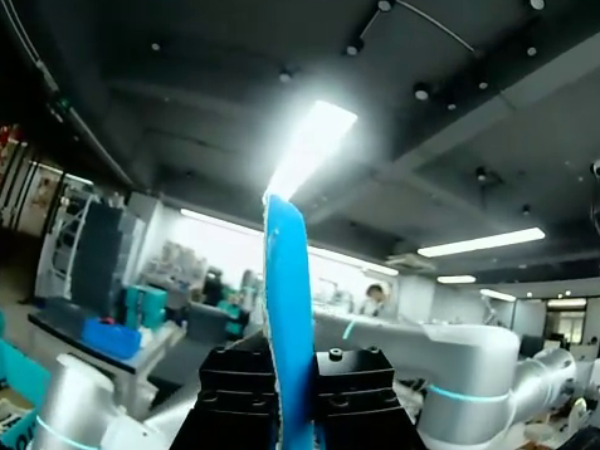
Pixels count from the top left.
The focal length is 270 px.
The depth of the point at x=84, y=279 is 1.40 m.
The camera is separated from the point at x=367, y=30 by 1.46 m.
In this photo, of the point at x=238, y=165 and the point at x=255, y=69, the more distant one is the point at x=238, y=165.
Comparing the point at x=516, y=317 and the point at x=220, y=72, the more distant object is the point at x=516, y=317.
